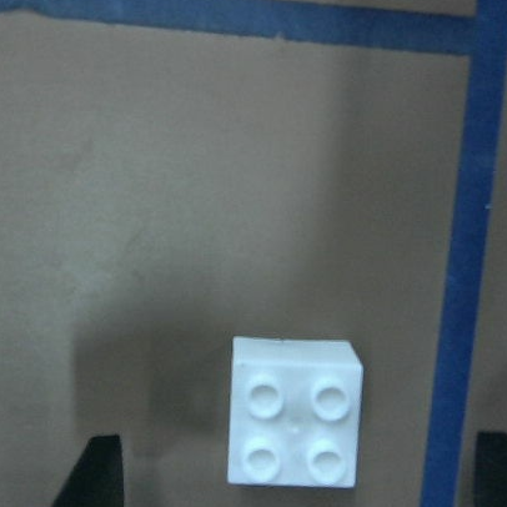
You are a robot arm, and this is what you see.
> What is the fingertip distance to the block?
2.4 cm
